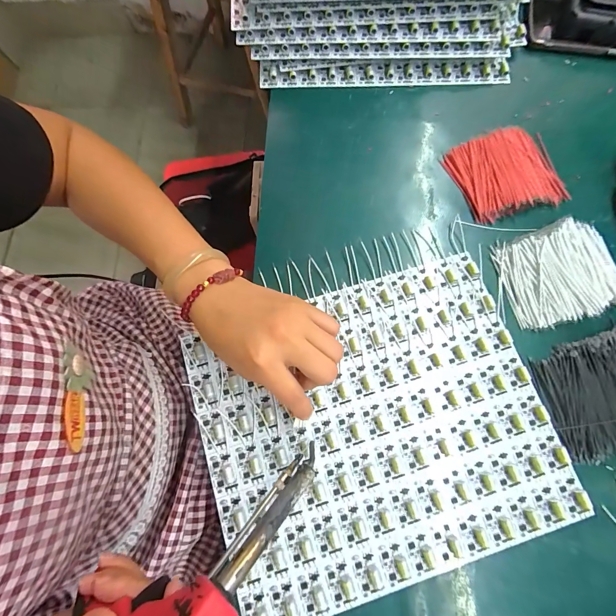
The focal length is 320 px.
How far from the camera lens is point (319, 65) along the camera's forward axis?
37.0cm

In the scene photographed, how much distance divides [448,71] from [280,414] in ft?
1.383

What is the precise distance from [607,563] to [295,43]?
0.566m

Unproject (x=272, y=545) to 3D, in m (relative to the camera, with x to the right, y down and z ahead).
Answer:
(-0.028, 0.190, 0.259)

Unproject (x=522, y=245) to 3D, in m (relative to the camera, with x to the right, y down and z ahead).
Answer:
(0.206, -0.060, 0.311)

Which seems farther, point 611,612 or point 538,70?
point 538,70

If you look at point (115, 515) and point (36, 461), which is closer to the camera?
point (36, 461)

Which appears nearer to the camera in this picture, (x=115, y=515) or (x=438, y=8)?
(x=115, y=515)

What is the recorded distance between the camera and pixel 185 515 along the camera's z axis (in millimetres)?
334

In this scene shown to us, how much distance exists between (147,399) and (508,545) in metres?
0.354

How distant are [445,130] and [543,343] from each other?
0.804ft

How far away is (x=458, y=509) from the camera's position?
0.266 metres

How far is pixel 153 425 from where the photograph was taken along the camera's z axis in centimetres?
33.7

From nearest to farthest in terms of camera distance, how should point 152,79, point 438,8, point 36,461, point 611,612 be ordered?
point 36,461
point 611,612
point 438,8
point 152,79

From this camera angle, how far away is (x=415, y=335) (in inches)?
11.85

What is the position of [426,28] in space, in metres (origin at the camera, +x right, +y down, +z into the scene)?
(0.130, -0.306, 0.355)

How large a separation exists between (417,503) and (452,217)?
270 millimetres

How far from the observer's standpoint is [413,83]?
381mm

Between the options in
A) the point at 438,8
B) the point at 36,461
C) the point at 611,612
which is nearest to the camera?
the point at 36,461

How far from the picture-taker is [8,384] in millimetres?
181

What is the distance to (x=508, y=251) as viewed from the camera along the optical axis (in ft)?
1.033

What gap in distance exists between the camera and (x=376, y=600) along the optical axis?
0.251m

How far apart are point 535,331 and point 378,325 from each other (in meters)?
0.146
